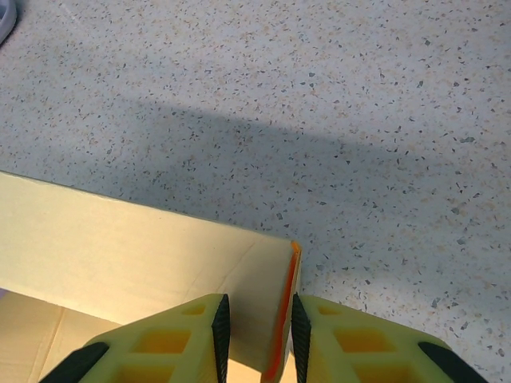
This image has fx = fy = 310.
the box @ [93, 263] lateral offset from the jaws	2 inches left
